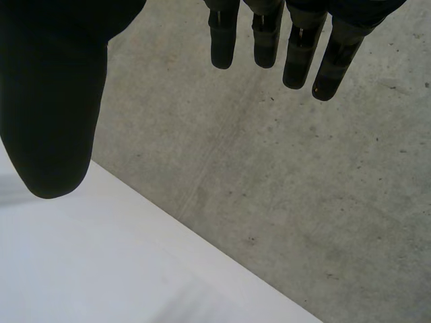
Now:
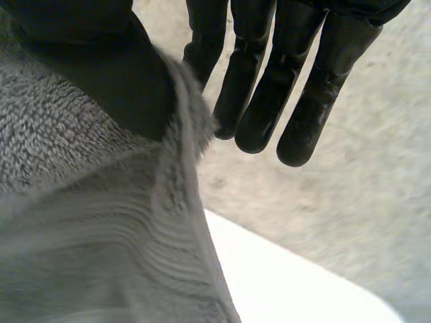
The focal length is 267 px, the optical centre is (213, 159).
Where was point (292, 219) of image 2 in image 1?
[317, 284]
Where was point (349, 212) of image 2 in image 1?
[373, 286]
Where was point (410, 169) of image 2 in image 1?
out of view
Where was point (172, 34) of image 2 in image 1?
[221, 106]
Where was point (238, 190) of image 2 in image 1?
[268, 249]
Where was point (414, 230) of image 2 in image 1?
out of view
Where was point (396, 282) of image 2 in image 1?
out of view
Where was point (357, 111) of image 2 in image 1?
[386, 193]
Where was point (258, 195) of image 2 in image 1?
[287, 257]
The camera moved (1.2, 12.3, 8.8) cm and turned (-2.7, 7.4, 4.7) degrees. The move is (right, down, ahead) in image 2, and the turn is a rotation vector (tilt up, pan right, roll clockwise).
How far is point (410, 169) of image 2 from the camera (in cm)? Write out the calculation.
Match in image 1: out of view, so can't triangulate
Depth ≈ 55.4 cm
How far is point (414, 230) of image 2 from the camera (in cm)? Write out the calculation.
Match in image 1: out of view, so can't triangulate
Depth ≈ 55.9 cm
